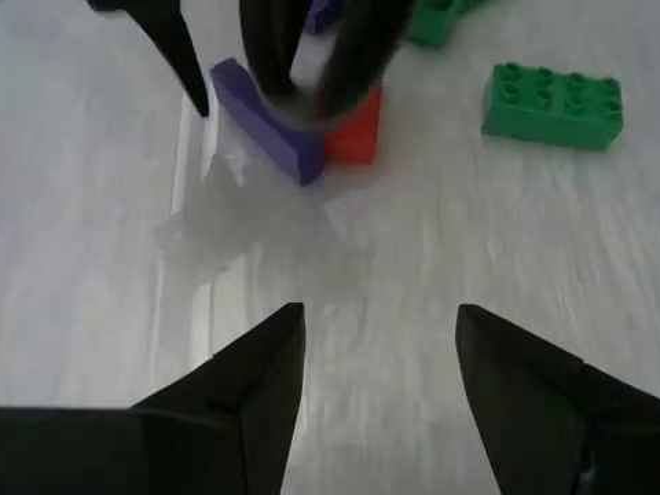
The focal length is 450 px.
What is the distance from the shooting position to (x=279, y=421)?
8.2cm

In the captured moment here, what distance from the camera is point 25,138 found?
24.1 cm

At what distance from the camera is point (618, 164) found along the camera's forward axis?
0.228 m

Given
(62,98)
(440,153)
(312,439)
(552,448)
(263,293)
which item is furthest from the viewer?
(62,98)

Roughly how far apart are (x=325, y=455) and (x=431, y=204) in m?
0.124

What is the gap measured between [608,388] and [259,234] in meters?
0.167

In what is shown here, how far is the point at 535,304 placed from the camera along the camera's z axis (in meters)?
0.194

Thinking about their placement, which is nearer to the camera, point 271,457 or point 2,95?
point 271,457

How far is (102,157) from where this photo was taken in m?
0.235

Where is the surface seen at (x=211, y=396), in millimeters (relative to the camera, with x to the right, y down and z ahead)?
(-17, 21, 63)

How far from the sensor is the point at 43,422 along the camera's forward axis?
0.035 metres

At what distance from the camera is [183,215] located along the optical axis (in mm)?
217

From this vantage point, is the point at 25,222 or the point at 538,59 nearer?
the point at 25,222

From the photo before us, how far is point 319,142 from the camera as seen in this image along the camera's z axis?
21.5 cm

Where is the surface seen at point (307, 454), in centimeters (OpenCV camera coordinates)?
(-0.9, 7.9, 16.8)

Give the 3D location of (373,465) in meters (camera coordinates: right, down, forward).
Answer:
(0.016, 0.082, 0.166)

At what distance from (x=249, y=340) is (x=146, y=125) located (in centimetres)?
20.1

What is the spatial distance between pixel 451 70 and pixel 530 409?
0.233 m

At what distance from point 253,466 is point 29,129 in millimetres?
255

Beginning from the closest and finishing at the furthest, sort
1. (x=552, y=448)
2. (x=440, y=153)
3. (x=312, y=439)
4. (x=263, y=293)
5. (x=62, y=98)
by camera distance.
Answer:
(x=552, y=448) < (x=312, y=439) < (x=263, y=293) < (x=440, y=153) < (x=62, y=98)

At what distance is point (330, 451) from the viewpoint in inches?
6.61

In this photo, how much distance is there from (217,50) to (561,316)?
24.0 cm

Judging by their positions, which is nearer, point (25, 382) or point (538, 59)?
point (25, 382)
